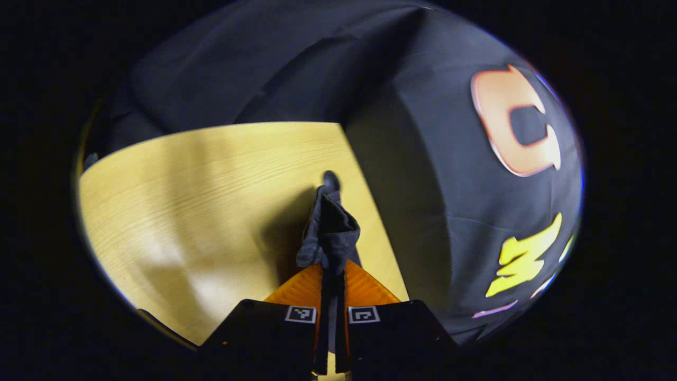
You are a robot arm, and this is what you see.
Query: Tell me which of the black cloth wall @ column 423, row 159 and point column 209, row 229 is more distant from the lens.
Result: the black cloth wall @ column 423, row 159
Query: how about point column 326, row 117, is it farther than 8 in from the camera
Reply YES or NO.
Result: YES
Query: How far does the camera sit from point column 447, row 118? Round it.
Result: about 26 cm
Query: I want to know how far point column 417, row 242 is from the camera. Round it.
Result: about 42 cm
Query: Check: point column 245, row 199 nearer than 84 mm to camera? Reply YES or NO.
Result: NO
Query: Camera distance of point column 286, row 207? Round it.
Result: about 23 cm
